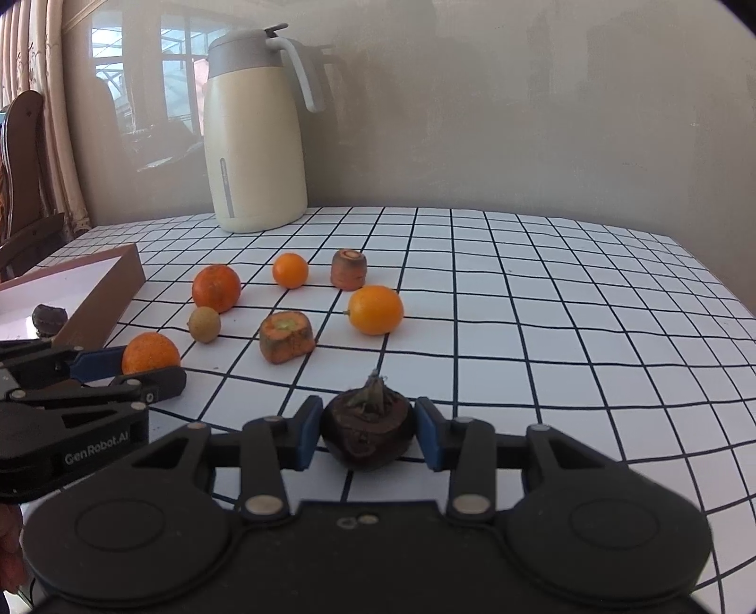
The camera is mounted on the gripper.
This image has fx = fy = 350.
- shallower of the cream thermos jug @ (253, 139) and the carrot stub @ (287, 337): the carrot stub
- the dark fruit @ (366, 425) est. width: 1.4in
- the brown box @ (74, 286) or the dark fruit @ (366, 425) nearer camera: the dark fruit
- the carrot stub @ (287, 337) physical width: 1.3in
